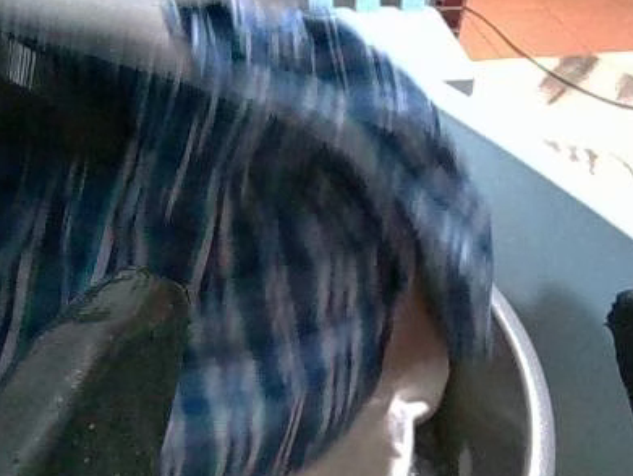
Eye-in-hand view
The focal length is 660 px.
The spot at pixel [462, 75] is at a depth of 40.8 in.
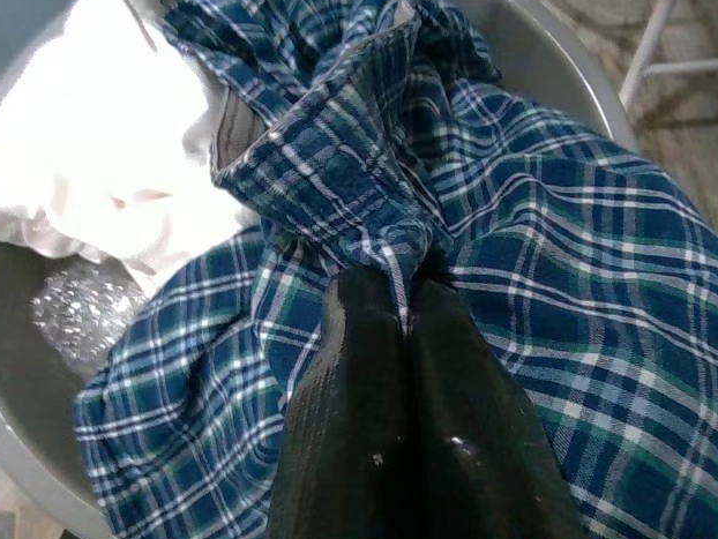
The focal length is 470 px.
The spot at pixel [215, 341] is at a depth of 5.7 in.
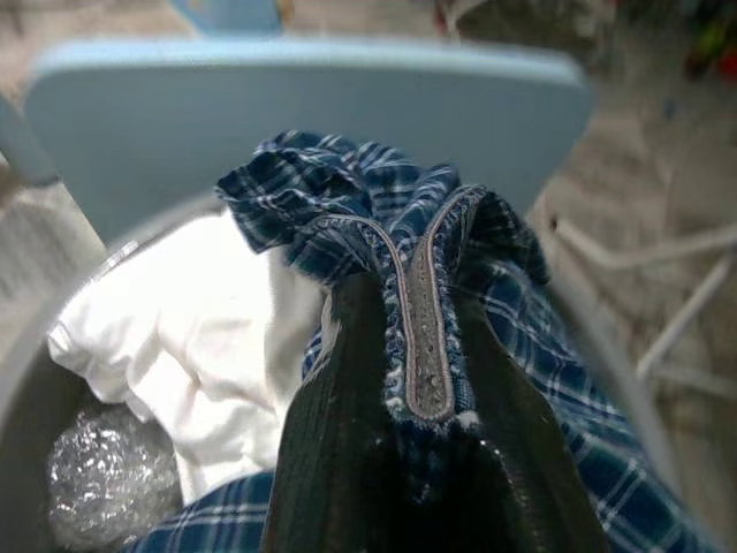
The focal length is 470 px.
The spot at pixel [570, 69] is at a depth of 12.4 in.
